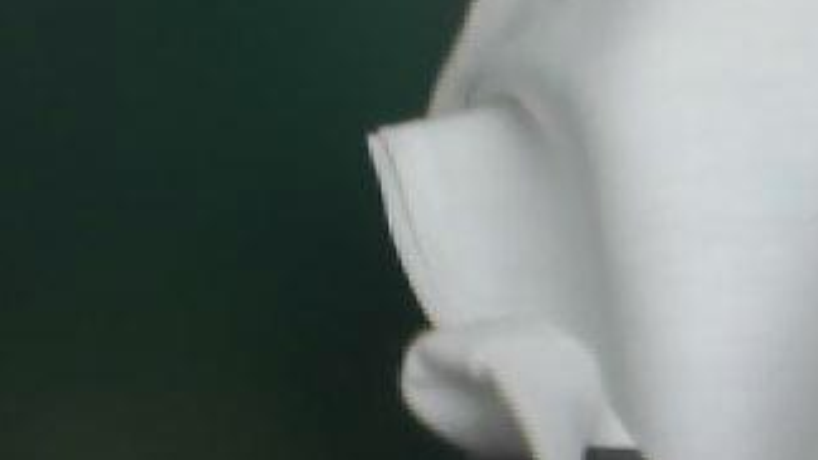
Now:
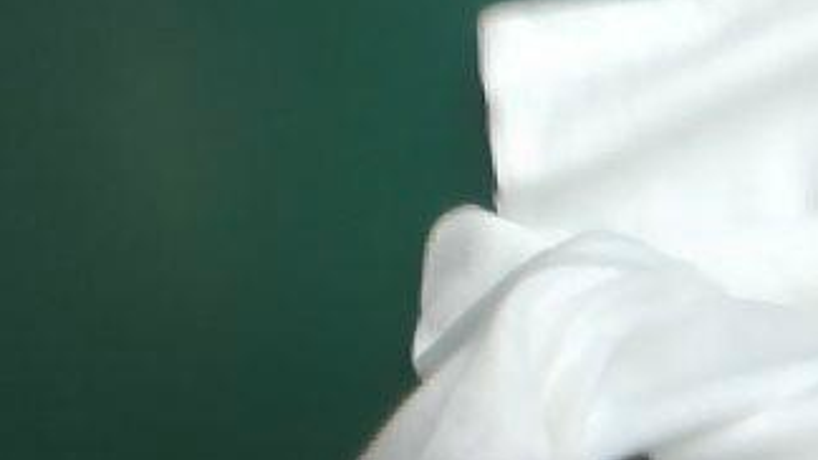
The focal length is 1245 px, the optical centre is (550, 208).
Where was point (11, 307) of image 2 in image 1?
out of view
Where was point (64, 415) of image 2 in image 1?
out of view
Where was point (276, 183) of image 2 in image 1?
out of view
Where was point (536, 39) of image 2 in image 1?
out of view
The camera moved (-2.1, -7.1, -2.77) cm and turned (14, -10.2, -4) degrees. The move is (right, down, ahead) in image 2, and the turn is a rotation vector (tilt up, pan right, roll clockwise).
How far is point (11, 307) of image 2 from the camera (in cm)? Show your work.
Same point in image 1: out of view, so can't triangulate
Depth ≈ 33.7 cm
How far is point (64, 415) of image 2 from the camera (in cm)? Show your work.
Same point in image 1: out of view, so can't triangulate
Depth ≈ 32.4 cm
